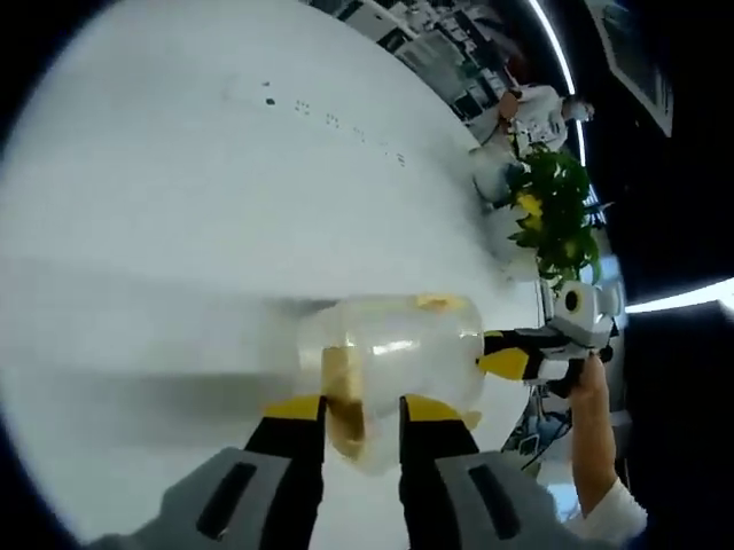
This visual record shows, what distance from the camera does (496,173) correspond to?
0.552 metres

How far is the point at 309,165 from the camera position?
0.695 ft

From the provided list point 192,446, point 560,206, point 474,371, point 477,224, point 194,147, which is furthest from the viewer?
point 477,224

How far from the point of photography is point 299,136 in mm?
210

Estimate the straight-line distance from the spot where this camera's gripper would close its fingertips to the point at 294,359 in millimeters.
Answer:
65

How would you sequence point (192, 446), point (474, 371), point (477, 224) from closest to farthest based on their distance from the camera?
point (192, 446), point (474, 371), point (477, 224)

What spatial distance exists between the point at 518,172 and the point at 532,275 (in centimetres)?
27.0

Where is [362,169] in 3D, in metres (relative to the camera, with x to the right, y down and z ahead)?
(0.000, -0.138, 0.267)

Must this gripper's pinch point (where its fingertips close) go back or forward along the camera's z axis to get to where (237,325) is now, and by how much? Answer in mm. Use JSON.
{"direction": "forward", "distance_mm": 21}

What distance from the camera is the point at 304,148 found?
0.694 feet

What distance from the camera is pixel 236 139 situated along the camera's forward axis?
6.36 inches

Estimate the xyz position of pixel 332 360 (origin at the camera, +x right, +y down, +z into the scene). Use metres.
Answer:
(-0.016, 0.039, 0.119)

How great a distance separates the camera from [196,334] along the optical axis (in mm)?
124

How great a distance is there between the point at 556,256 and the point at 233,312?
0.596 meters

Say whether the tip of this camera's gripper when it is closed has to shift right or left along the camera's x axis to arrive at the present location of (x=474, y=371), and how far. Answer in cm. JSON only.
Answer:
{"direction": "right", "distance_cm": 10.8}

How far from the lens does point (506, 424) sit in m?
0.481

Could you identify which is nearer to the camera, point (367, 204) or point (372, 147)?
point (367, 204)

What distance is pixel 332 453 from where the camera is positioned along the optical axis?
6.55 inches

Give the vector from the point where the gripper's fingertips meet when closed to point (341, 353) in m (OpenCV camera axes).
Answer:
(-0.008, -0.016, -0.007)

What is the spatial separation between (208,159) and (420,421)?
21.9 centimetres

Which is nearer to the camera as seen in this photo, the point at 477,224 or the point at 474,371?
the point at 474,371

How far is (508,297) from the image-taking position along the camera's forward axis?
619 mm

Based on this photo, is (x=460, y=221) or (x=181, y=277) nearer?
(x=181, y=277)

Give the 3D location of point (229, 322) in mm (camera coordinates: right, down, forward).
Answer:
(-88, 25, 142)

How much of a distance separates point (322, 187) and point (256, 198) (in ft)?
0.236

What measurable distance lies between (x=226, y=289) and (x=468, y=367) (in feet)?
0.682

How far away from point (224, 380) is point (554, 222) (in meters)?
0.596
